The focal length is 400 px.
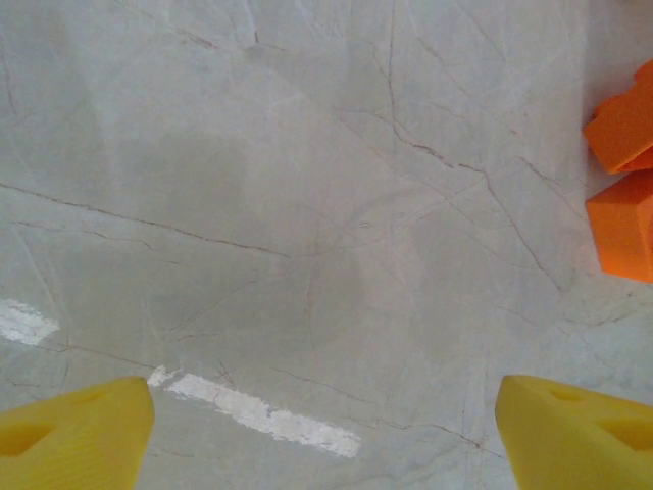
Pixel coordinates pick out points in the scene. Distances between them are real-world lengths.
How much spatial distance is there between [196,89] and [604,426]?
11.3cm

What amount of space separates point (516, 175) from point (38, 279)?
0.147 meters

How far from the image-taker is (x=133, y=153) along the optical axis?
0.101 meters

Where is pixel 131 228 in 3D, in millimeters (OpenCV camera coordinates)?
(-49, -5, 103)

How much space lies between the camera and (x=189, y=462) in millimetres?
118

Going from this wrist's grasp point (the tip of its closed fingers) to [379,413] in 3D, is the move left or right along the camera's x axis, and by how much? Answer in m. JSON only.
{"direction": "right", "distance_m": 0.019}

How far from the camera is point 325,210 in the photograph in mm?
119

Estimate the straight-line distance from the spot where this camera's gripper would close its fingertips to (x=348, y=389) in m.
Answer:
0.041

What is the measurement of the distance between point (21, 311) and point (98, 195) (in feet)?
0.113

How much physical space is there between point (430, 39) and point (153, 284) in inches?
4.22

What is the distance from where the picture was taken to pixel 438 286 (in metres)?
0.135

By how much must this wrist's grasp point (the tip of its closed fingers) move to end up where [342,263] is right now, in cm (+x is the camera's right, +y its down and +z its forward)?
(0.6, -3.0, 3.0)

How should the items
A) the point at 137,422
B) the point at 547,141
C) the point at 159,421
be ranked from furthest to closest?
the point at 547,141 → the point at 159,421 → the point at 137,422

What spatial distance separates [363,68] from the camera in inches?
4.54

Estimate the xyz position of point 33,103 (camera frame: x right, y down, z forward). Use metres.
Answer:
(-0.067, -0.033, 0.093)

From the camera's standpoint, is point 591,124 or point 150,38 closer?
point 150,38

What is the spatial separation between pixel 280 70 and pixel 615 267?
0.141m

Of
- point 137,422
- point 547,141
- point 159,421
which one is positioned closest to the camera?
point 137,422

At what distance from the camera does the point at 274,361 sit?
0.398 ft

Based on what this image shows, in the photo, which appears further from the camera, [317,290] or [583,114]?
[583,114]

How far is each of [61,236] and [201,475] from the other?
0.262ft

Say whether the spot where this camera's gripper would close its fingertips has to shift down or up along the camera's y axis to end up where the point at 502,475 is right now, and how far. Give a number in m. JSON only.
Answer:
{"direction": "down", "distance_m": 0.057}

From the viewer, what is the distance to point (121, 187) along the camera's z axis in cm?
10.1

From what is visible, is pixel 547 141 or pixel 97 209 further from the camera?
pixel 547 141

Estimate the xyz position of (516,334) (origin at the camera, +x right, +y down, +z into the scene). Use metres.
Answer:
(0.073, 0.033, 0.149)

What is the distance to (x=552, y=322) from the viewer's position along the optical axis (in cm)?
15.4

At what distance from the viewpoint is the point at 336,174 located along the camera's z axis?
4.64 inches
